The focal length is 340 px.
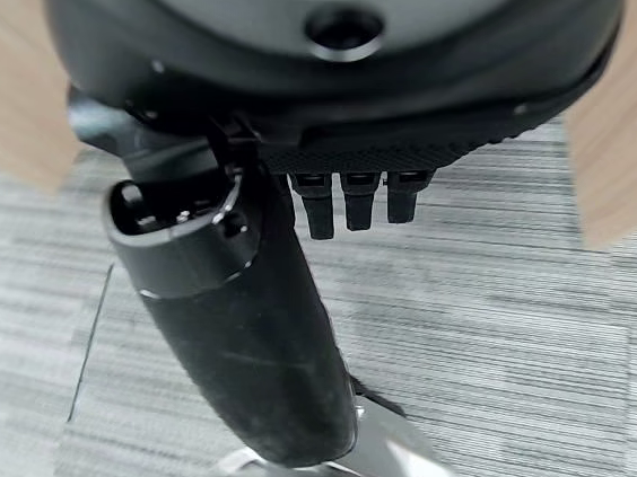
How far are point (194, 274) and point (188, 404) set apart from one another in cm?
57.7

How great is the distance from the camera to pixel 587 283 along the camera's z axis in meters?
0.482

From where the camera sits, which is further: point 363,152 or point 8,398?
point 8,398

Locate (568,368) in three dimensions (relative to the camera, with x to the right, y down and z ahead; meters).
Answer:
(0.352, 0.183, 0.461)

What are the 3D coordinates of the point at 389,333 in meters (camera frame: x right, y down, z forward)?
(0.111, 0.149, 0.520)

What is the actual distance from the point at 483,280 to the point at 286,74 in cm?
53.7

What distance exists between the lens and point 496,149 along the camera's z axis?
22.07 inches

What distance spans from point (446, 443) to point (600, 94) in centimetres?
49.4

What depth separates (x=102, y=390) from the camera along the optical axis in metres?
0.576

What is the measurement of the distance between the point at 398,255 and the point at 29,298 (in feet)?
2.310

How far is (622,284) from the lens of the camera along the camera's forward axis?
47.3 centimetres

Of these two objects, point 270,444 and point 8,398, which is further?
point 8,398

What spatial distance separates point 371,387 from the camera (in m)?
0.504

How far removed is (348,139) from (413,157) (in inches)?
0.74

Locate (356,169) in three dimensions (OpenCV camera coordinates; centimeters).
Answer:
(0.9, -1.6, 7.8)

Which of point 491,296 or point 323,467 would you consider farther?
point 491,296

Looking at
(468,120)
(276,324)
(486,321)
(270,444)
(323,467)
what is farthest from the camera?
(486,321)

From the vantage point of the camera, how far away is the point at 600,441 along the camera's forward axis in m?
0.430

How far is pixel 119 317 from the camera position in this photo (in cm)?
61.0

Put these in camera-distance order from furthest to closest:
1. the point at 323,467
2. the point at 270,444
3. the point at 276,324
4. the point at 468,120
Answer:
the point at 323,467 → the point at 270,444 → the point at 276,324 → the point at 468,120

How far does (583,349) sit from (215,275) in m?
0.577

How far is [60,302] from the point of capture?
0.644m

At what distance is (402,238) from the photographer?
55.5 cm
